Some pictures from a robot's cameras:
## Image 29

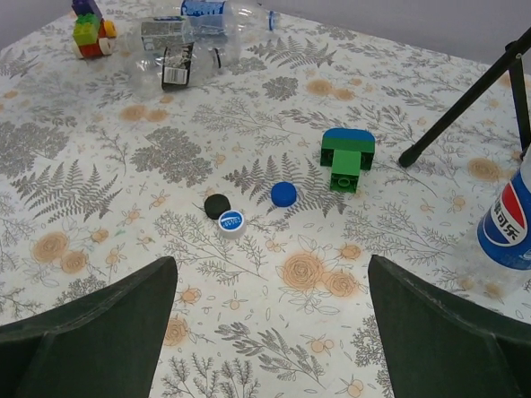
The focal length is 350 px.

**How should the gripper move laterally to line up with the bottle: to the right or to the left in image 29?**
right

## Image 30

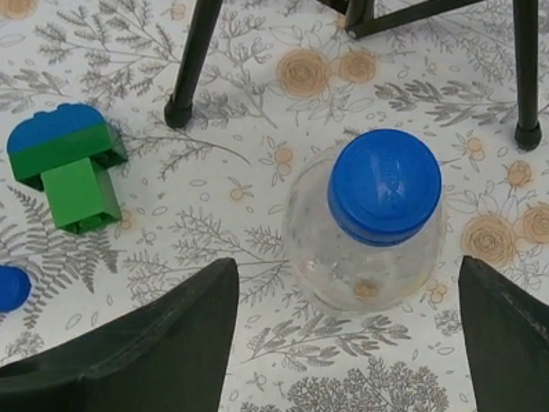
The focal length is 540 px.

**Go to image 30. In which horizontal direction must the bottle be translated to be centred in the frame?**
left

